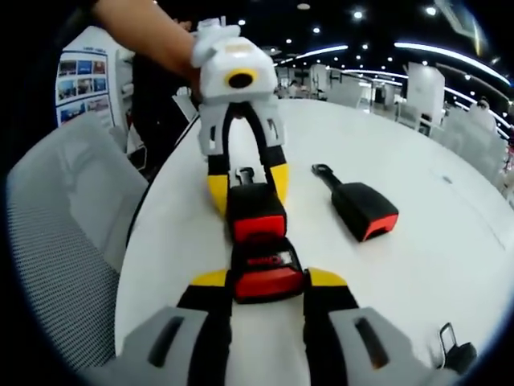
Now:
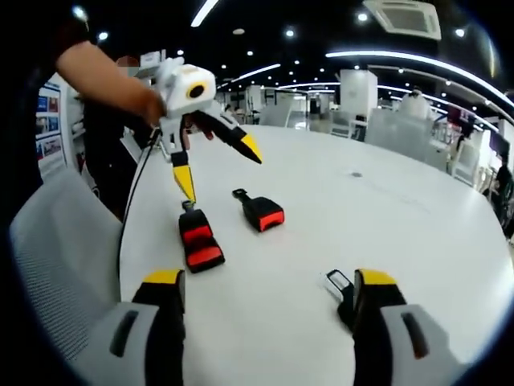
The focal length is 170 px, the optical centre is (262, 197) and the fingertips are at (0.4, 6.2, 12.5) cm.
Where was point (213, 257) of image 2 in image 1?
[279, 291]
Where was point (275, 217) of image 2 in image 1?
[386, 223]
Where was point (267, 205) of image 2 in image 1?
[375, 201]
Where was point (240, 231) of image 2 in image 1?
[327, 230]
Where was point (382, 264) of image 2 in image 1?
out of view
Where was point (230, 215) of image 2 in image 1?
[310, 202]
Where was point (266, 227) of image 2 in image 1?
[370, 236]
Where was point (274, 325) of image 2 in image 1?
out of view
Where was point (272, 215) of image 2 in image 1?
[383, 220]
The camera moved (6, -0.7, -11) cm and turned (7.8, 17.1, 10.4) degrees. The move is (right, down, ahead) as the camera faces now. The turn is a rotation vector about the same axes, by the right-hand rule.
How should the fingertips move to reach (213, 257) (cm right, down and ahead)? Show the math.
Same point in image 1: (279, 291)
Lens distortion: large, but it mostly cancels out here
Corrected for the turn = (279, 291) rotated by (-7.8, -17.1, -10.4) degrees = (248, 323)
Disparity in y = 323 - 257 = 66 px
Pixels from centre = 323 - 197 = 126 px
Depth = (focal length * move down - pixels from centre * move ahead) / disparity = (170 * (-0.7) - 126 * (-11)) / 66 = (-119 - (-1386)) / 66 = 1267 / 66 = 19.2 cm
Right of the camera ≈ -6.0 cm
Down from the camera ≈ 7.4 cm
From the fingertips = (right, down, depth) - fingertips = (-6.0, 7.4, 19.2) - (0.4, 6.2, 12.5) = (-6.4, 1.2, 6.7) cm
Between the fingers? no
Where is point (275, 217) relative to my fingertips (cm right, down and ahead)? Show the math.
Same point in image 1: (386, 223)
Lens distortion: too large to triangulate
Depth ≈ 27.1 cm
Right of the camera = (x - centre x) * depth / focal length = (275 - 262) * 27.1 / 170 = 2.1 cm
Down from the camera = (y - centre y) * depth / focal length = (217 - 197) * 27.1 / 170 = 3.2 cm
From the fingertips = (right, down, depth) - fingertips = (2.1, 3.2, 27.1) - (0.4, 6.2, 12.5) = (1.7, -3.0, 14.6) cm
Between the fingers? no
